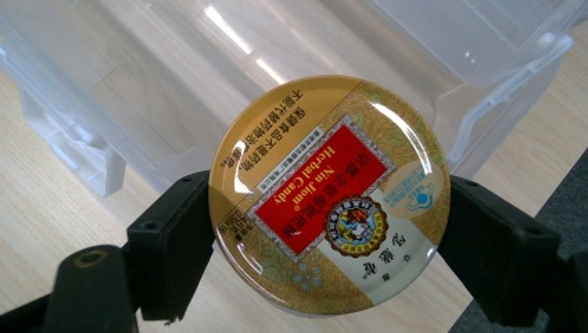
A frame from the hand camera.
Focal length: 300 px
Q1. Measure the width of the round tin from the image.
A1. 0.066 m

